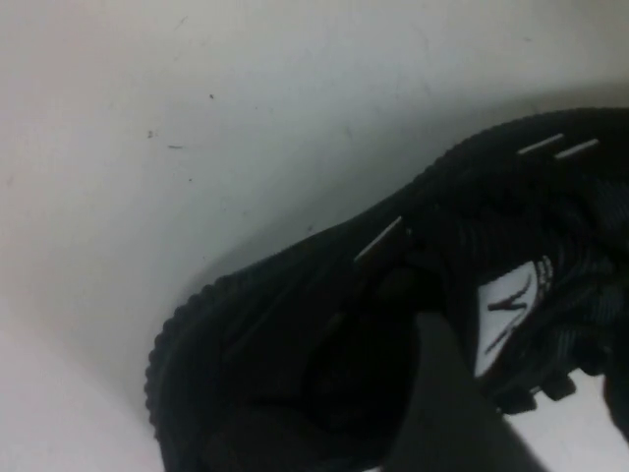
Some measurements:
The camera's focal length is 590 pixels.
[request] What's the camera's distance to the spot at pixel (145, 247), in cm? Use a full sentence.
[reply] In this image, the depth of the spot at pixel (145, 247) is roughly 24.8 centimetres.
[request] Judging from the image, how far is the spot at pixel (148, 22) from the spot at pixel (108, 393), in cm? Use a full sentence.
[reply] Going straight from the spot at pixel (148, 22) to the spot at pixel (108, 393) covers 15.7 centimetres.
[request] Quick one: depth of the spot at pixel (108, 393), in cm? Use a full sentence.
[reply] From the lens, the spot at pixel (108, 393) is about 24.5 centimetres away.
